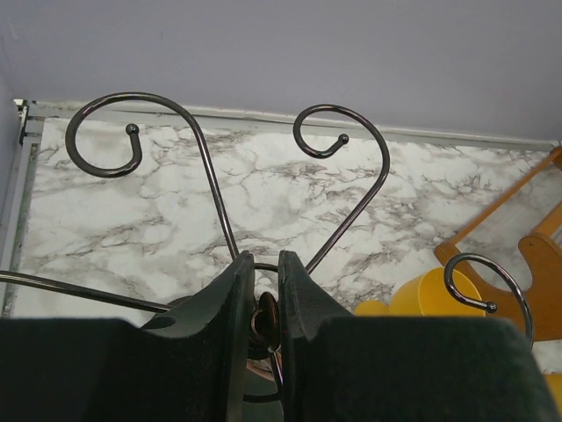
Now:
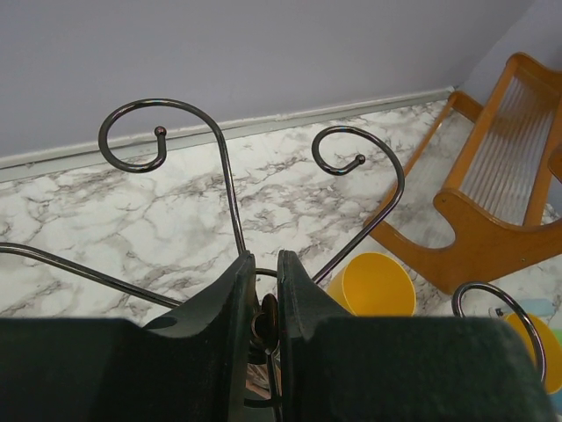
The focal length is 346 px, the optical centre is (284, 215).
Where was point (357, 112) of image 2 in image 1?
[453, 142]
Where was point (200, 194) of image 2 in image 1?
[293, 178]
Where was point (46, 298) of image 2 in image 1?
[150, 228]
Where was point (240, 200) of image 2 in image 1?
[326, 192]
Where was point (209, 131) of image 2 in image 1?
[313, 124]
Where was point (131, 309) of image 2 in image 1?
[213, 258]
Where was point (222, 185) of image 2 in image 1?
[314, 175]
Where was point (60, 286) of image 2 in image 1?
[162, 221]
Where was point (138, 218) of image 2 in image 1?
[236, 183]
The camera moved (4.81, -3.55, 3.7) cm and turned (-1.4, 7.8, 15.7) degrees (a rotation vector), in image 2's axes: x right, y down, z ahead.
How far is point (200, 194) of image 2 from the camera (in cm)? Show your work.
Match in image 1: (293, 178)
Lens distortion: small
With the camera's turn undone = (293, 178) rotated by (1.4, -7.8, -15.7) degrees = (235, 175)
Shift in x = 235 - 200 = 35 px
Pixels from centre = 235 - 284 = -49 px
Depth = (focal length * move right - pixels from centre * move ahead) / shift = (346 * 4.81 - (-49) * 3.7) / 35 = (1664.26 - (-181.3)) / 35 = 1845.56 / 35 = 52.7 cm
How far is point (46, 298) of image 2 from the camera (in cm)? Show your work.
Match in image 1: (150, 228)
Lens distortion: small
With the camera's turn undone = (150, 228) rotated by (1.4, -7.8, -15.7) degrees = (102, 265)
Shift in x = 102 - 46 = 56 px
Pixels from centre = 102 - 284 = -182 px
Depth = (focal length * move right - pixels from centre * move ahead) / shift = (346 * 4.81 - (-182) * 3.7) / 56 = (1664.26 - (-673.4)) / 56 = 2337.66 / 56 = 41.7 cm
